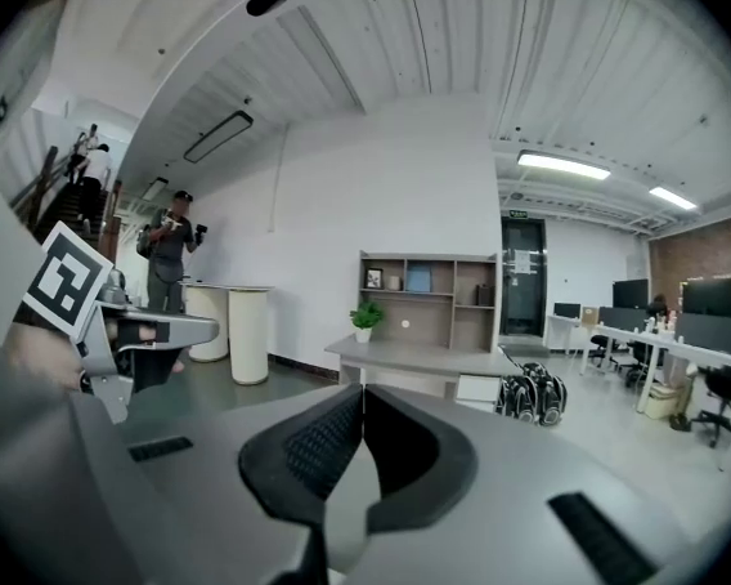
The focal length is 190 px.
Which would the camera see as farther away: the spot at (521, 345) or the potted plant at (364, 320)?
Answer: The spot at (521, 345) is the more distant one.
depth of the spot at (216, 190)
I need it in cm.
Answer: Its depth is about 217 centimetres.
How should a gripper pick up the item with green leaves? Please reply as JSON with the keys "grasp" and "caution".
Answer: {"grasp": "hold the pot gently from its sides", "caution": "keep it upright and avoid crushing the leaves"}
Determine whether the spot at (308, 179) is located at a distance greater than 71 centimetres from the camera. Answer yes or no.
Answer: yes
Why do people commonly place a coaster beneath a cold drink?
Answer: A coaster catches condensation and so protects the surface beneath from water marks.
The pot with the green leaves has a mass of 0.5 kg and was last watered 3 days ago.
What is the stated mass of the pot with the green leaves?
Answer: The stated mass is 0.5 kg.
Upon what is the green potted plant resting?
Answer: On the desk
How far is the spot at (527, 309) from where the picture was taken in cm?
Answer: The spot at (527, 309) sits about 312 centimetres away.
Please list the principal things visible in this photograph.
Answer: The photograph shows a desk with shelves, a potted plant, white cylindrical stands, golf-style bags, computer monitors, office chairs, a staircase and several people.
